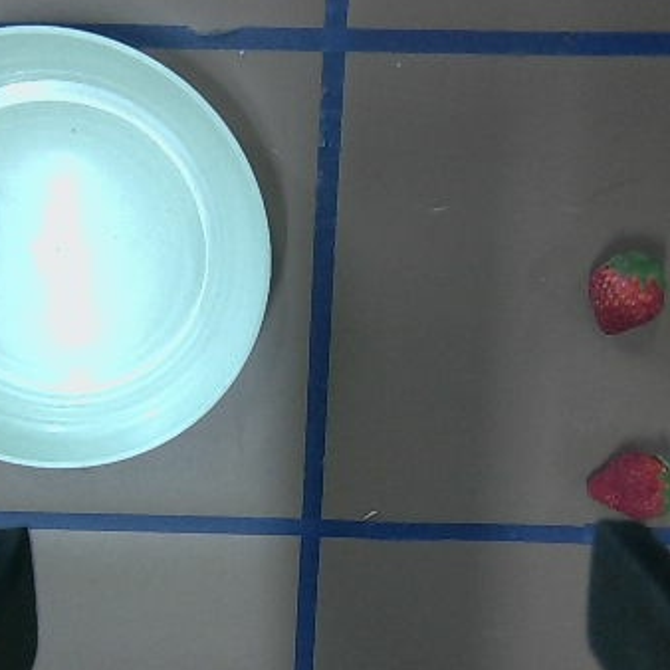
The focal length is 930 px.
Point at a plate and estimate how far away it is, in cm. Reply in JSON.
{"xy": [50, 252], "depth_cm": 42.7}
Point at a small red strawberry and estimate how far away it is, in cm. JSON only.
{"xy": [627, 286], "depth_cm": 40.4}
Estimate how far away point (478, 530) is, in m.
0.47
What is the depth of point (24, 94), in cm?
40.2
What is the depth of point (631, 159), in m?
0.41
